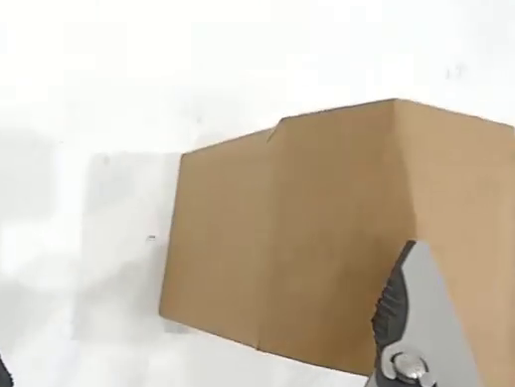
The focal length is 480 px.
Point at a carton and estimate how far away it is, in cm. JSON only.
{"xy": [343, 242], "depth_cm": 13.2}
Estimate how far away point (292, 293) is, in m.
0.141
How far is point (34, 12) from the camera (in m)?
0.197
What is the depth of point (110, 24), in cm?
21.4
